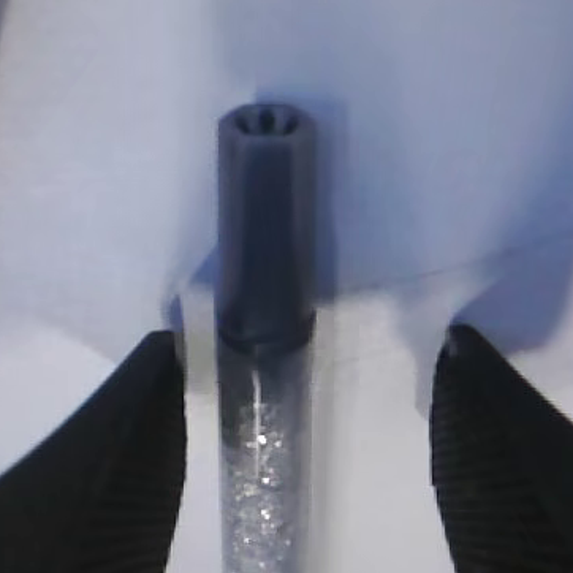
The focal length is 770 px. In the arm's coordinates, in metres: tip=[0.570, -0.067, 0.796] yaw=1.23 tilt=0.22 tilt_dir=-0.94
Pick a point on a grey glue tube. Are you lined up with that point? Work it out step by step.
Grey glue tube: at (265, 301)
Going straight down, the gripper lands at: (303, 351)
Error right in the image ≈ -0.004 m
Error up in the image ≈ 0.020 m
Image right, in the arm's axes = (cos(yaw), sin(yaw)) = (cos(1.23), sin(1.23)) = (0.334, 0.942)
Image up, in the arm's axes = (-sin(yaw), cos(yaw)) = (-0.942, 0.334)
Move = error right × image right + error up × image up = -0.004 × (0.334, 0.942) + 0.020 × (-0.942, 0.334) = (-0.020, 0.003) m
New position = tip + move = (0.570, -0.067) + (-0.020, 0.003) = (0.550, -0.064) m
Distance to move = √((-0.020)² + 0.003²) = 0.02022 m
Lined up (within 0.02 m)? 0.02022 ≥ 0.02, so no
